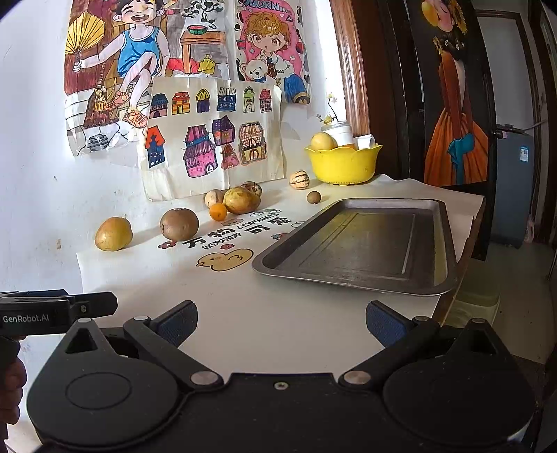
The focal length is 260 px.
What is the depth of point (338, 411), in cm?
4.5
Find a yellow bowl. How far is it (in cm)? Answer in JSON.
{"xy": [343, 162], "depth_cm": 58.8}
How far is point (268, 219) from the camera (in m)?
0.449
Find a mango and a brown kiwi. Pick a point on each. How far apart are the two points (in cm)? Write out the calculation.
Mango: pixel (114, 233), depth ~ 34.9 cm
Brown kiwi: pixel (179, 224), depth ~ 36.3 cm
Offset in the image plane ~ 11.4 cm
Depth offset = 36.3 - 34.9 = 1.4 cm
Total distance = sqrt(offset in the image plane**2 + depth offset**2) = sqrt(11.4**2 + 1.4**2) = 11.5 cm
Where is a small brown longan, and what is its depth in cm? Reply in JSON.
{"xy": [313, 197], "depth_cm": 50.7}
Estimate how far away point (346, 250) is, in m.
0.302
